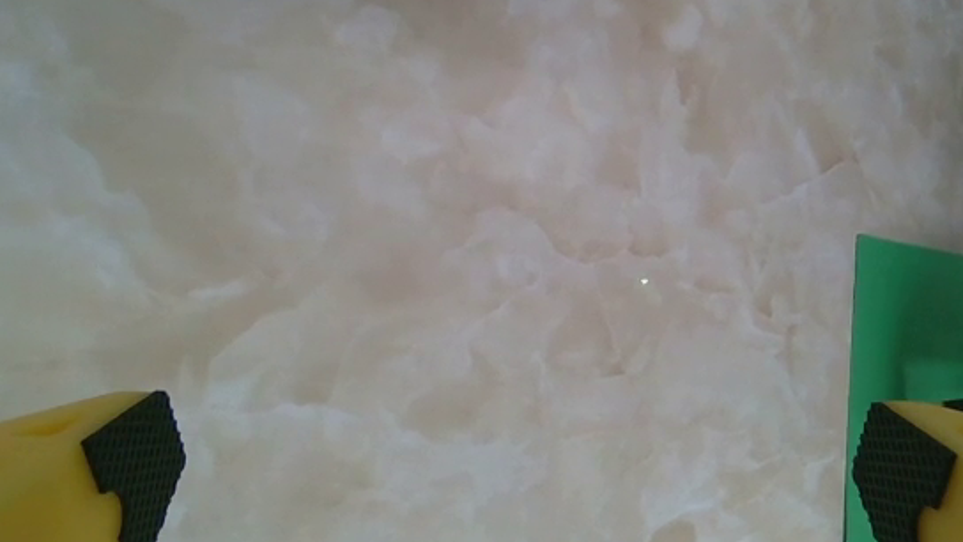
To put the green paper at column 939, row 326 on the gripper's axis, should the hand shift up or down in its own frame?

Down

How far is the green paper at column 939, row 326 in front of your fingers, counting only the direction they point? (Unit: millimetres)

Around 236 mm

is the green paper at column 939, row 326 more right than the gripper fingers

Yep

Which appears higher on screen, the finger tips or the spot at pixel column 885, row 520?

The finger tips

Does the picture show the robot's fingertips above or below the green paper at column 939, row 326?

Below

